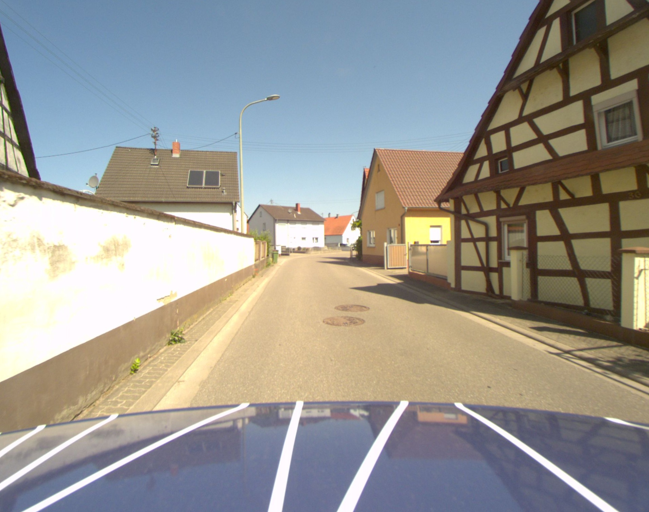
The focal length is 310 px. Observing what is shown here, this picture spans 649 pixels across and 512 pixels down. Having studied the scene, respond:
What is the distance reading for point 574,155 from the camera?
662 cm

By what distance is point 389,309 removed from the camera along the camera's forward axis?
825 cm

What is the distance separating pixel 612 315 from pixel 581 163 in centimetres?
301

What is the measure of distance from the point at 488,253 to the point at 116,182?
23.4m

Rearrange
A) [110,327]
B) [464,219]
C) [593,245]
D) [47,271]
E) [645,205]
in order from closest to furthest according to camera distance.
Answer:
[47,271], [110,327], [645,205], [593,245], [464,219]

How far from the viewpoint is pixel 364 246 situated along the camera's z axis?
24939mm

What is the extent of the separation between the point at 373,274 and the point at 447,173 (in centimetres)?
927

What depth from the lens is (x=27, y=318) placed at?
203 cm

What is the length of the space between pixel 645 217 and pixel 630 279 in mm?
1861

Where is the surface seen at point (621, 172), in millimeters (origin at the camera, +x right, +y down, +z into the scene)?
(5048, -1438, 5687)

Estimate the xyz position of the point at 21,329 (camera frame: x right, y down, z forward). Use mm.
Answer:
(-2108, 509, 1997)

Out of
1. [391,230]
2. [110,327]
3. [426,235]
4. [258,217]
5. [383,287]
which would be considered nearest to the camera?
[110,327]

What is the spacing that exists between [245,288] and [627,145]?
35.2ft

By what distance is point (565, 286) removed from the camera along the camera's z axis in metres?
7.01

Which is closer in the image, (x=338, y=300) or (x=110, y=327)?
(x=110, y=327)

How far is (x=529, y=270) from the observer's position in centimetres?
772

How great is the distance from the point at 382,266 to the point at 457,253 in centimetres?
1214

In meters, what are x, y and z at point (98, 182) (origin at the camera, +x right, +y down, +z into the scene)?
(-15.02, -4.86, 19.20)

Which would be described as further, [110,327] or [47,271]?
[110,327]

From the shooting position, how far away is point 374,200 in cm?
2284

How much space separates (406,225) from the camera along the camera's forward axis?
18533 millimetres

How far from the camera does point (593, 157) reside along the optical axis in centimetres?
638
